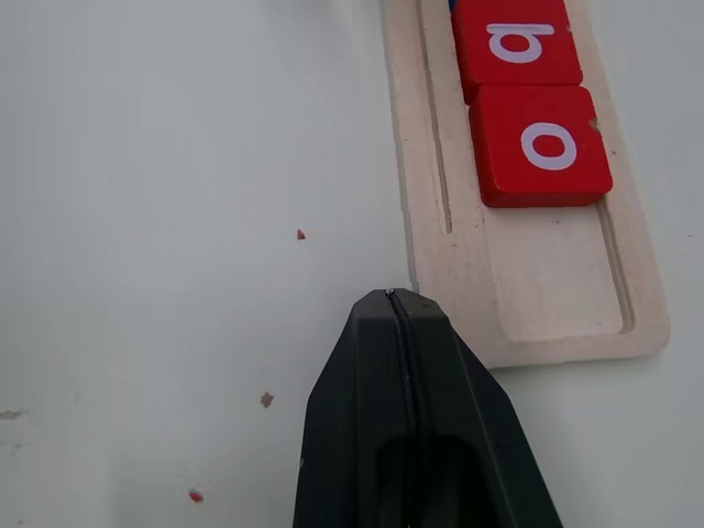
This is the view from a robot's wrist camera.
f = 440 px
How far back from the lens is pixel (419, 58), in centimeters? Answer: It's about 12.7 cm away.
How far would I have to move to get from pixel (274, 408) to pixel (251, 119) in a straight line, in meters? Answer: My estimate is 0.081 m.
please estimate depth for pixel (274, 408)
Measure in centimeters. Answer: Roughly 10.4 cm from the viewpoint.
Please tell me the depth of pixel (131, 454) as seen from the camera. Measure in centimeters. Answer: Depth: 10.1 cm.
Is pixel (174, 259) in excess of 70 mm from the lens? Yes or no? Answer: Yes.
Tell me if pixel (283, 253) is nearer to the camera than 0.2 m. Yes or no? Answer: Yes.
